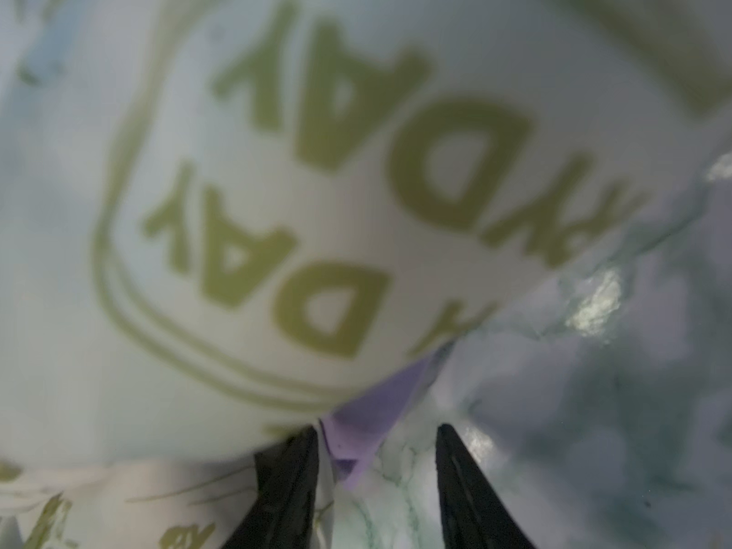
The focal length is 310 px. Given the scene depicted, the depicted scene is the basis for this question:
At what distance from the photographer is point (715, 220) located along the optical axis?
0.059 metres

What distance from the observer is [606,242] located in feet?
0.230

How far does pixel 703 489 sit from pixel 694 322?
0.110 feet

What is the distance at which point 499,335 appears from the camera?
3.50 inches

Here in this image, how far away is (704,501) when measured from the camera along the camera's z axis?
64 mm

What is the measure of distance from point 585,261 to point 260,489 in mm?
91

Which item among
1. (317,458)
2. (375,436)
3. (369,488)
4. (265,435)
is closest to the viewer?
(265,435)

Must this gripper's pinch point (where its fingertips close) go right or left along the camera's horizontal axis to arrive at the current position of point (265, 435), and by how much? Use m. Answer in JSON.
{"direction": "left", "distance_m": 0.022}

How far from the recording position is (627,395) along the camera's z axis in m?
0.071

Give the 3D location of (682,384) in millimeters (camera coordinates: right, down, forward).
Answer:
(68, 22, 64)

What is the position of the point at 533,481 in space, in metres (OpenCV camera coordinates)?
(0.047, 0.055, 0.087)

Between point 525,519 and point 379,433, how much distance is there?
48 mm

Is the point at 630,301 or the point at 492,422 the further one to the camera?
the point at 492,422

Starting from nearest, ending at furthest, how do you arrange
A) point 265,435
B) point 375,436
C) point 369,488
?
1. point 265,435
2. point 375,436
3. point 369,488

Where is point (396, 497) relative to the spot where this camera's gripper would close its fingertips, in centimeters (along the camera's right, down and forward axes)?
(1.1, 3.4, 2.7)

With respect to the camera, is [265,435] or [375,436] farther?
[375,436]

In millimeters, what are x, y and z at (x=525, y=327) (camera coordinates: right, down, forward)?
(44, 14, 84)

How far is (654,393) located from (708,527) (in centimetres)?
2.7

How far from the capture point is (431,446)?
10.8 cm

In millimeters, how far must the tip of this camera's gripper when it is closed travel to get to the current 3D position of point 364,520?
68

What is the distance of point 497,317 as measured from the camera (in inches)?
3.49

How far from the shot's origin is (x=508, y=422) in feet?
0.294

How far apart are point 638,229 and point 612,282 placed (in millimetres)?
12

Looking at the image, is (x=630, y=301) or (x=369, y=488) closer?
(x=630, y=301)

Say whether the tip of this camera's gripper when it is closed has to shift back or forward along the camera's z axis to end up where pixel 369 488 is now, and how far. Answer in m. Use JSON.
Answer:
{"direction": "forward", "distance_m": 0.037}

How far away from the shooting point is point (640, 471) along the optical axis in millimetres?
70
